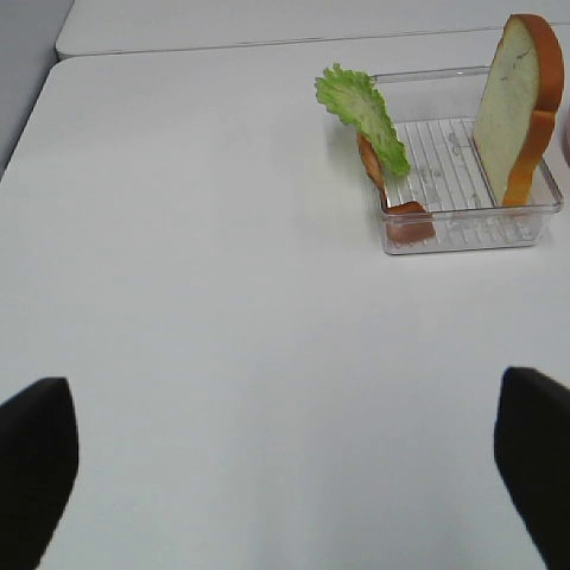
Approach-axis distance from fingertips to the bread at (520, 100), please. Give it in cm.
Approximately 34.9 centimetres.
Move the jaws to point at the bread at (520, 100): how far each way? Give it in cm.
Translate 18.2 centimetres to the right and 2.7 centimetres up.
